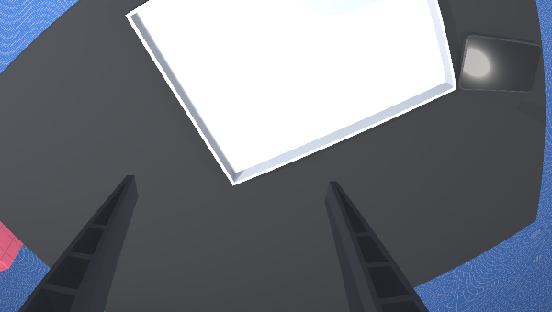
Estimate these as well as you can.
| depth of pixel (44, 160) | 15 inches. |
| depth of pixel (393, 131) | 16 inches. |
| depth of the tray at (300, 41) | 14 inches. |
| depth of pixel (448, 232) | 21 inches. |
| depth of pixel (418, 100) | 15 inches. |
